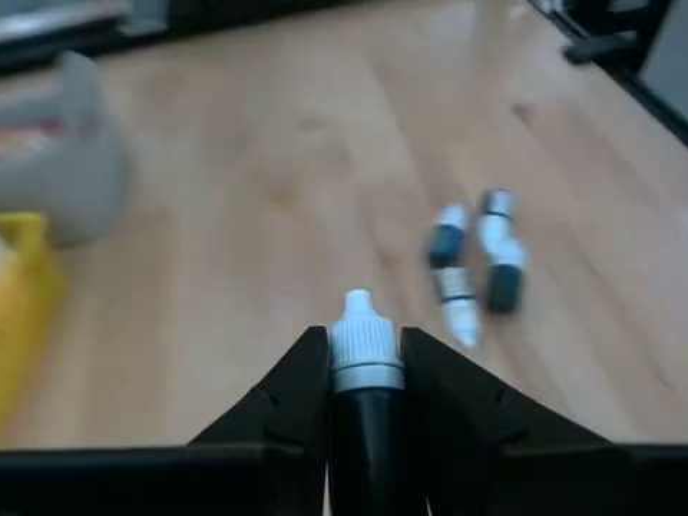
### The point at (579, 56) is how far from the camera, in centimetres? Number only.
41.4

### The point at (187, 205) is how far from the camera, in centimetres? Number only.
35.2

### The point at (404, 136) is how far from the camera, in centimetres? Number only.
37.5

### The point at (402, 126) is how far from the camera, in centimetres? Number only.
38.4

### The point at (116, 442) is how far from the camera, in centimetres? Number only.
24.1

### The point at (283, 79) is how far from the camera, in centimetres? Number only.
45.1

